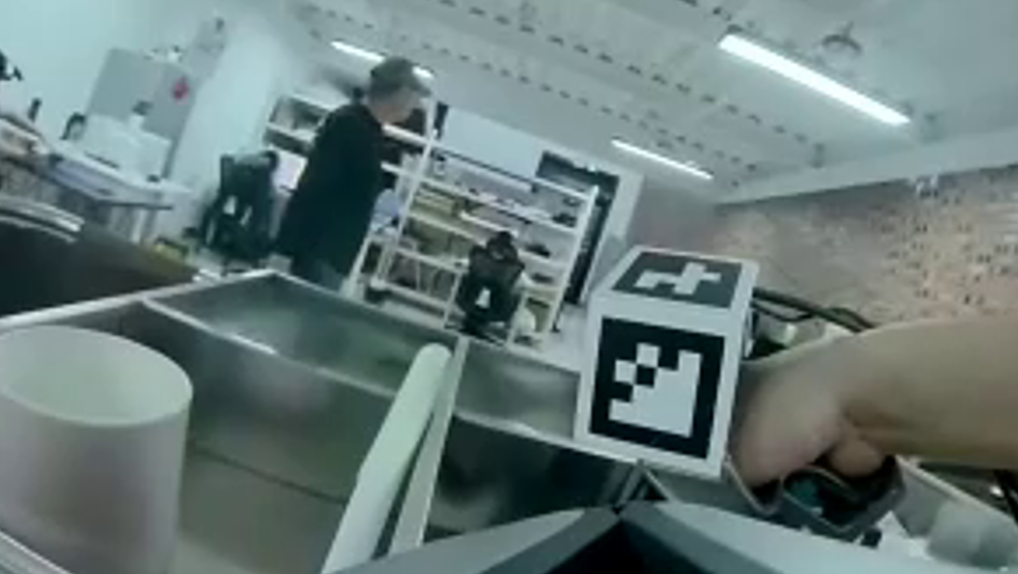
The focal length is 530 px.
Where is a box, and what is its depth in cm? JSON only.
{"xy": [669, 320], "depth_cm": 21.2}
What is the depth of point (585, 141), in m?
4.194
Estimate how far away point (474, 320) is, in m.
3.872
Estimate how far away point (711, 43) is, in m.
3.150
